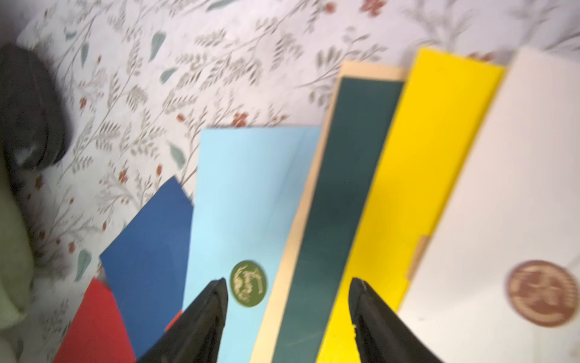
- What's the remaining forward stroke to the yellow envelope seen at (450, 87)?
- 7.2 centimeters
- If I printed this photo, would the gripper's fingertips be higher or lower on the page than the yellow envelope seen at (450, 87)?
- lower
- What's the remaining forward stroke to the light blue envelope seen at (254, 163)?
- 9.0 centimeters
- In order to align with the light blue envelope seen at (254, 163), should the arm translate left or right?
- left
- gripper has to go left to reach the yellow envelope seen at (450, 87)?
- no
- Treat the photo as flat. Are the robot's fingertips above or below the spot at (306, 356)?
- above
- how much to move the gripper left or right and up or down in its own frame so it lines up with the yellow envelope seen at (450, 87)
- right: 9.8 centimeters, then up: 7.9 centimeters
